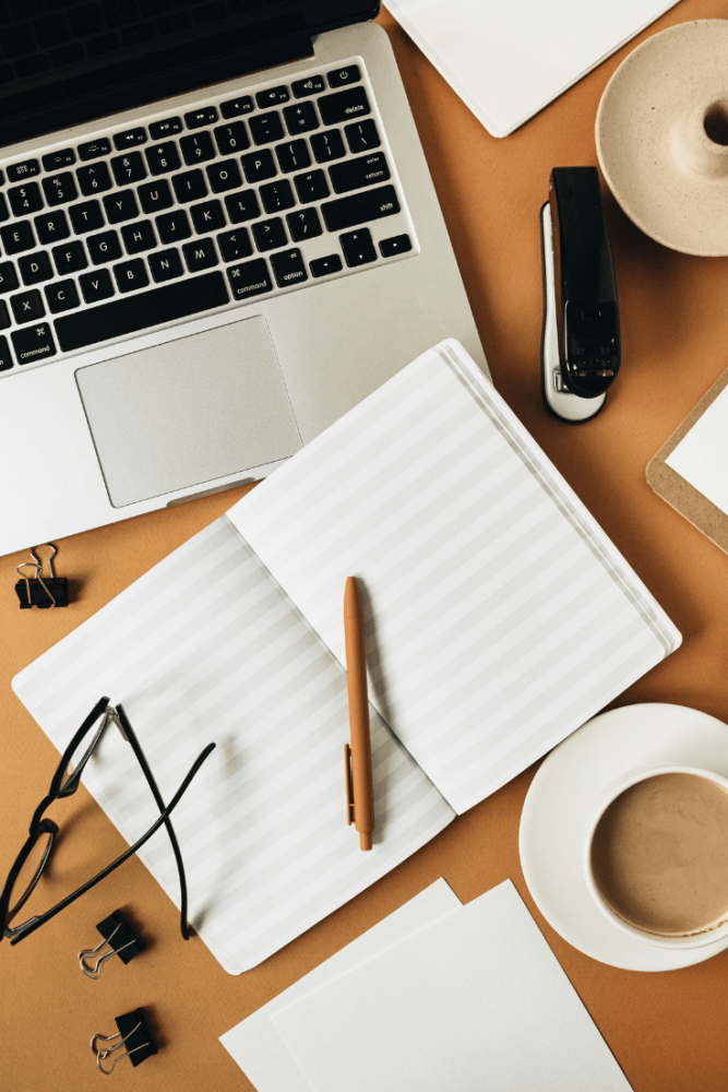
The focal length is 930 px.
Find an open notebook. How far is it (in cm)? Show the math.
Position in the image: (275, 652)
Edges: (122, 832), (564, 483)
Size in pixels = √((564 - 122)² + (832 - 483)²) = 563 px
True size ≈ 29.6 cm
Distance from the camera = focal length · true size / size in pixels = 930 · 29.6 / 563 = 48.9 cm
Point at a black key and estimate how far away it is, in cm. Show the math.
Position in the image: (141, 311)
Edges: (58, 337), (224, 285)
Size in pixels = √((224 - 58)² + (337 - 285)²) = 174 px
True size ≈ 9.3 cm
Distance from the camera = focal length · true size / size in pixels = 930 · 9.3 / 174 = 49.7 cm
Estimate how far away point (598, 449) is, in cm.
51.1
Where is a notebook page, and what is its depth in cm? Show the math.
Position in the image: (457, 573)
Edges: (343, 419), (572, 727)
Size in pixels = √((572 - 343)² + (727 - 419)²) = 384 px
True size ≈ 19.9 cm
Distance from the camera = focal length · true size / size in pixels = 930 · 19.9 / 384 = 48.2 cm
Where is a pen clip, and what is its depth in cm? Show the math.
Position in the image: (348, 784)
Edges: (347, 744), (349, 826)
Size in pixels = √((349 - 347)² + (826 - 744)²) = 82 px
True size ≈ 4.2 cm
Distance from the camera = focal length · true size / size in pixels = 930 · 4.2 / 82 = 47.6 cm
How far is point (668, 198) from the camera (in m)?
0.466
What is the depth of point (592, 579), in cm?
47.9
